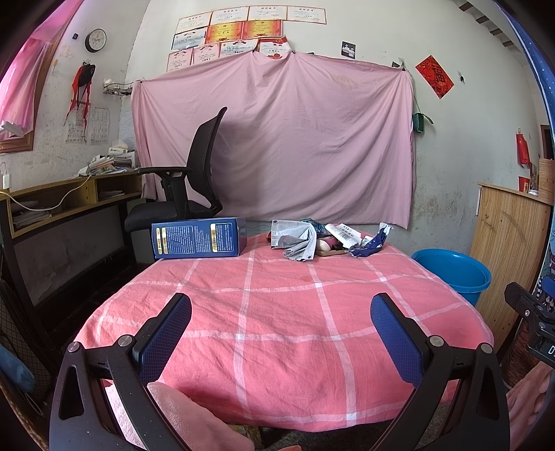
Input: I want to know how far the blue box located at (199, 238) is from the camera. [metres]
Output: 0.404 m
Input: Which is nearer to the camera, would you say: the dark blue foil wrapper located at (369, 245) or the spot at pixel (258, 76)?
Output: the dark blue foil wrapper located at (369, 245)
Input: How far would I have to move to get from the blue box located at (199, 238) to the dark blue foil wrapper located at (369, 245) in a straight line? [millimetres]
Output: 358 mm
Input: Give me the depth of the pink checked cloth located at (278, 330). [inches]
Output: 8.9 in
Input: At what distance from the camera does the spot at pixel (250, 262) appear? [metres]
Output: 0.396 m
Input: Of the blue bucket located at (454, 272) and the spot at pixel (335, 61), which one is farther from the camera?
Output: the spot at pixel (335, 61)
